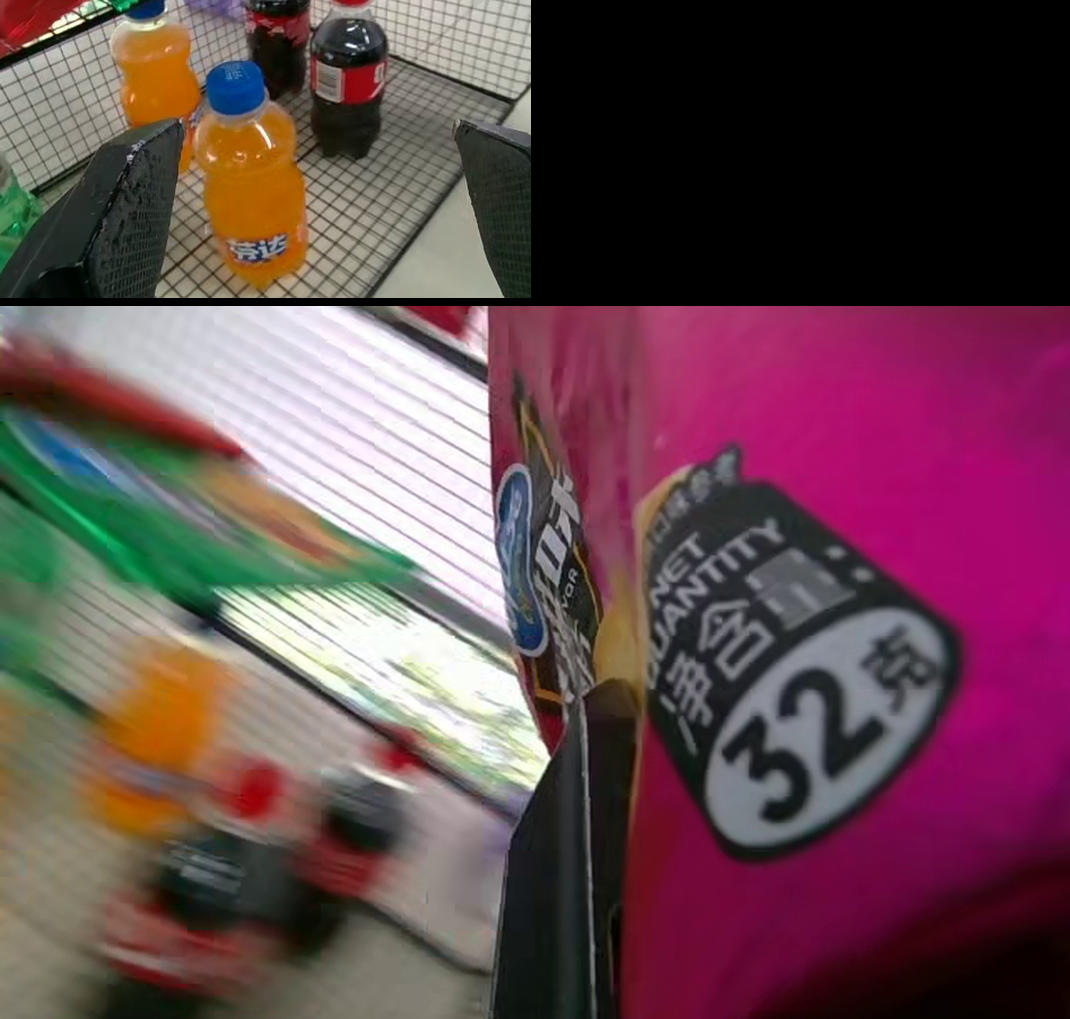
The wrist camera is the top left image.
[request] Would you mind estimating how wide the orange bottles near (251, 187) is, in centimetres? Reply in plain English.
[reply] The span of the orange bottles near (251, 187) from edge to edge is 5.1 centimetres.
